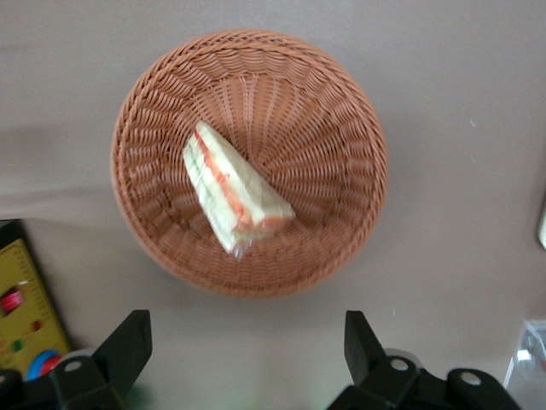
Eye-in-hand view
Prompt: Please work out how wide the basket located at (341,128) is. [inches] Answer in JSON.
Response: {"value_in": 11.2}

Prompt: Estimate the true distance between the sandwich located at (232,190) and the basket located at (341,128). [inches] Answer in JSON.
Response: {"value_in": 5.7}

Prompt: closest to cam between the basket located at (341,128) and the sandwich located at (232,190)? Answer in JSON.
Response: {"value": "sandwich"}

